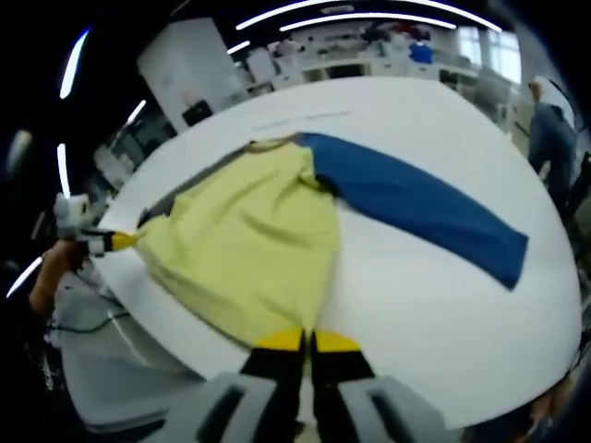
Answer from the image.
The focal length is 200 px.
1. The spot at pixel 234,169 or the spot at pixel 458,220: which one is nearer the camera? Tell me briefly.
The spot at pixel 458,220, it seems.
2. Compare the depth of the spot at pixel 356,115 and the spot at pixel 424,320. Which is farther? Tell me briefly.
It would be the spot at pixel 356,115.
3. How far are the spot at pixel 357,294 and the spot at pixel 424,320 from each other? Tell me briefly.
I get 6.8 cm.
